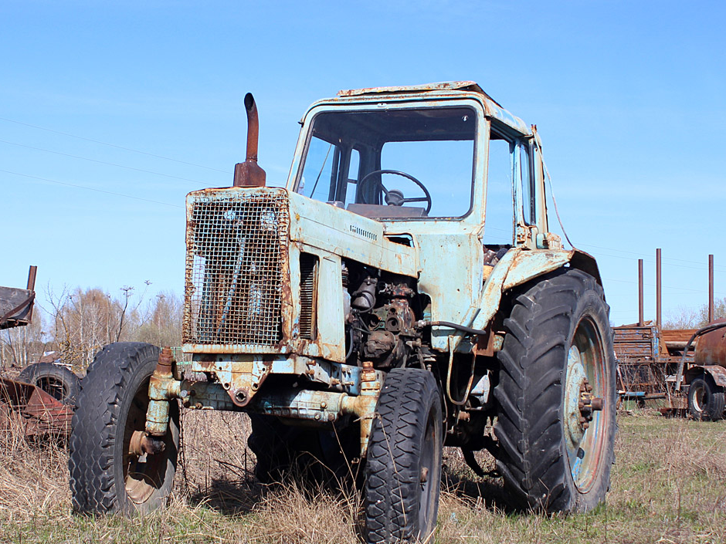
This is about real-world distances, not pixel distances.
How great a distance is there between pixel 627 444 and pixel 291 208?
6.73 metres

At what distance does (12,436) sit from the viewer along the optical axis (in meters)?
6.51

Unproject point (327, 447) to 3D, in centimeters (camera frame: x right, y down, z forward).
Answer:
(-24, 116, 601)

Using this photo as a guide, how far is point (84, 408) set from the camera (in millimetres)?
4776

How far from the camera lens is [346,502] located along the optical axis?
5.26 m

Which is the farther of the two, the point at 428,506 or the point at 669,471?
the point at 669,471

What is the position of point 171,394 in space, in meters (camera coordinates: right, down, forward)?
(-1.01, 0.65, 4.80)

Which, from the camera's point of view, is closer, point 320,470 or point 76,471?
point 76,471

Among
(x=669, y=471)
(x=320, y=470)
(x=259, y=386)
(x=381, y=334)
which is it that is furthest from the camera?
(x=669, y=471)

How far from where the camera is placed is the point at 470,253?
569 cm

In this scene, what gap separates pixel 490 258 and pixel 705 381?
1126 cm

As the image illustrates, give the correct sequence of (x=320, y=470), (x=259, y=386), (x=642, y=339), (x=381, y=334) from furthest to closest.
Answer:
(x=642, y=339)
(x=320, y=470)
(x=381, y=334)
(x=259, y=386)

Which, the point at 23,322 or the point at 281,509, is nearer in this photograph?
the point at 281,509

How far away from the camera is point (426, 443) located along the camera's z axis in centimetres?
483

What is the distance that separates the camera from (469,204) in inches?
233

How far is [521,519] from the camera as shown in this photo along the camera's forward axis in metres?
5.53

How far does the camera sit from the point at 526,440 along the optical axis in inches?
215

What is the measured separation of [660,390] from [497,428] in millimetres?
14944

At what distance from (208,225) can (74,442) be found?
135cm

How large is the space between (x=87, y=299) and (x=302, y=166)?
30.6m

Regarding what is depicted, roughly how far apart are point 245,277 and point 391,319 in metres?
1.13

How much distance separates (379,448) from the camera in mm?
4422

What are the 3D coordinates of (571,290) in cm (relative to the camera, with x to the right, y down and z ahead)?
(134, 12, 595)
